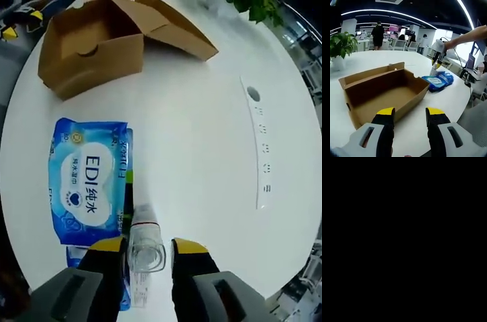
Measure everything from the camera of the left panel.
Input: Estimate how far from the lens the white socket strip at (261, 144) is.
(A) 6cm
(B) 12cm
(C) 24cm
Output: C
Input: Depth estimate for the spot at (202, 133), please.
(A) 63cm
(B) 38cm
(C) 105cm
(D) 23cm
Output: D
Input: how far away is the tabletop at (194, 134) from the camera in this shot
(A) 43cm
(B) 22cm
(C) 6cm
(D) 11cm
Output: B
